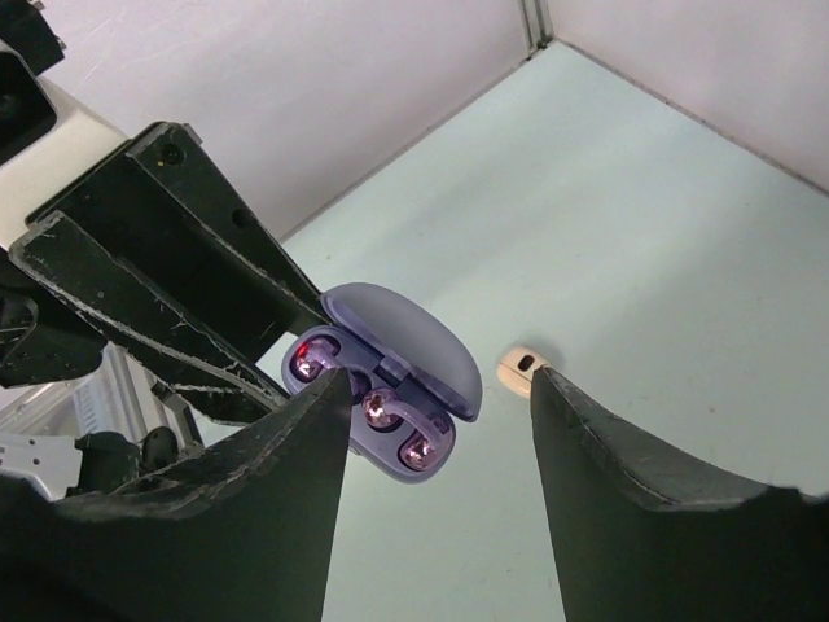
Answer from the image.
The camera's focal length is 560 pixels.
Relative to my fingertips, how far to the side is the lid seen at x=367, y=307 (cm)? left by 2.2 centimetres
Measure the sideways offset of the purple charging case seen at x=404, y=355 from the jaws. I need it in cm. left by 1.1 centimetres
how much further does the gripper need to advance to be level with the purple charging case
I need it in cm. around 1.4 centimetres
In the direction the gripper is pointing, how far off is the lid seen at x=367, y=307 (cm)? around 2.7 centimetres
